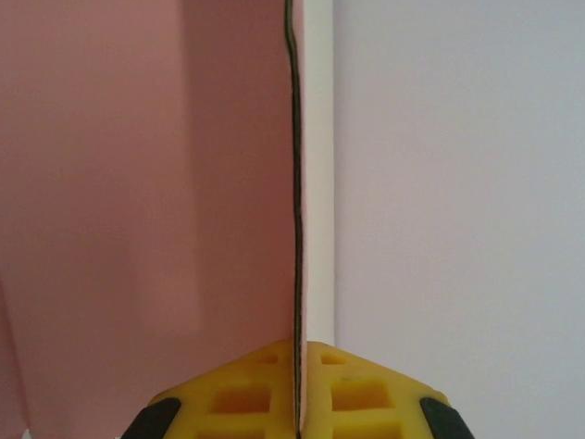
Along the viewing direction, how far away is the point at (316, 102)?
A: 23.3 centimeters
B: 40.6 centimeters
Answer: B
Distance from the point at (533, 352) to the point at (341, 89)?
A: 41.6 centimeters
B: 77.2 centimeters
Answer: A
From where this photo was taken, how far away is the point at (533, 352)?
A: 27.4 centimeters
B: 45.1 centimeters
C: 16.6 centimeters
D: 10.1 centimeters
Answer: B
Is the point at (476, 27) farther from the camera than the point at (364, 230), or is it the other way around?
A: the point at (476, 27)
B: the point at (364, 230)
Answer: B
